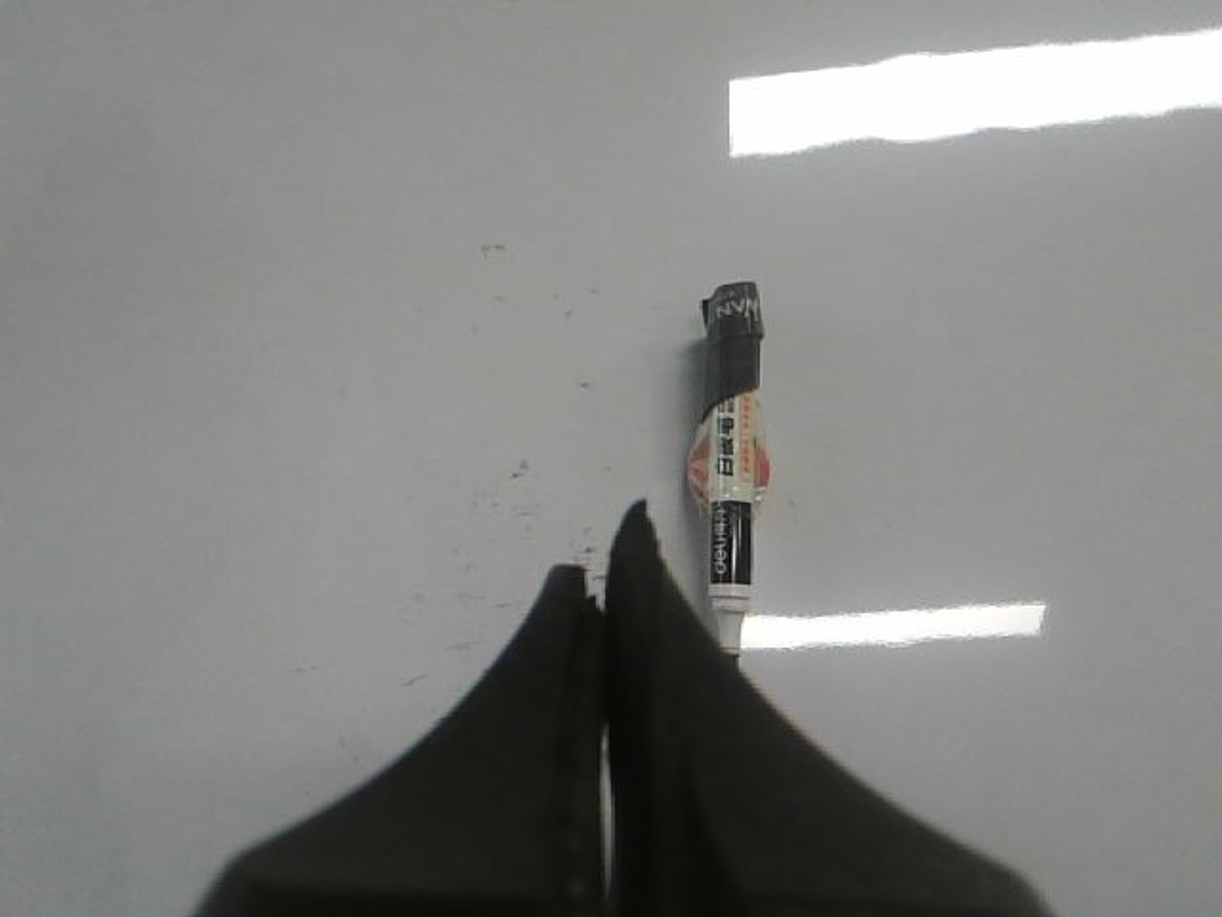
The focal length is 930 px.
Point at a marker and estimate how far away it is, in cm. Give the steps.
Location: (728, 459)
Edges: (688, 469), (768, 469)
Apparent size = 768 - 688 = 80 px
Physical size ≈ 2.9 cm
Depth = focal length * physical size / apparent size = 930 * 2.9 / 80 = 33.7 cm
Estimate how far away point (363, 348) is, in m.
0.368
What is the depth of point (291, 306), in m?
0.373
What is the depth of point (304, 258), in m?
0.379
